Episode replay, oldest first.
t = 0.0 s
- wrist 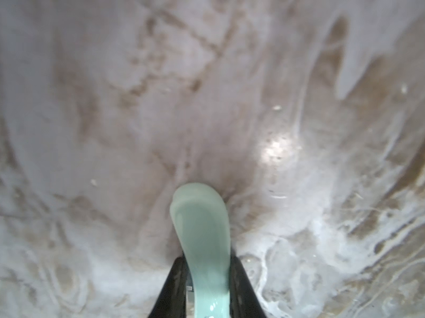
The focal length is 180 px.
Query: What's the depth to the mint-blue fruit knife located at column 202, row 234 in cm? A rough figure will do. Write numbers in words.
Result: Eight centimetres
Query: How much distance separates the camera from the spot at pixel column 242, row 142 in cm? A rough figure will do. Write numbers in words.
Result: Seven centimetres
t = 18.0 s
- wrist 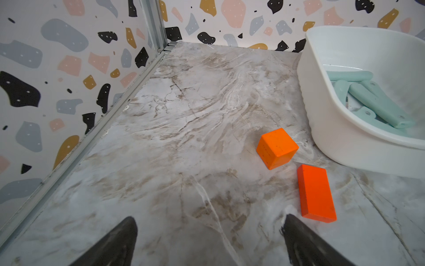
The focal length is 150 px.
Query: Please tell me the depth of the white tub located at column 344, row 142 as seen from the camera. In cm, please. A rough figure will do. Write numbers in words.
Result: Fifteen centimetres
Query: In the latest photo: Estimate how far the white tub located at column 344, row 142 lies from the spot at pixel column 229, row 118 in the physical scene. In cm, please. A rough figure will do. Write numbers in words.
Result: Thirteen centimetres
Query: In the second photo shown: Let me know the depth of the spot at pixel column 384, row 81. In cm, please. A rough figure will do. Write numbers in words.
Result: Twenty-five centimetres
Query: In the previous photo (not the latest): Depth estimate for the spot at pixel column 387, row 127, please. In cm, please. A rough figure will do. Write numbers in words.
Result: Six centimetres
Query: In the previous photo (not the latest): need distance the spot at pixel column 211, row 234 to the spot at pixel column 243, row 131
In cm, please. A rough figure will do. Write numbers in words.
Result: Five centimetres
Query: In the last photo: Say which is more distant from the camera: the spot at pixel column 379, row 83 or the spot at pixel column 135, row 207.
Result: The spot at pixel column 379, row 83
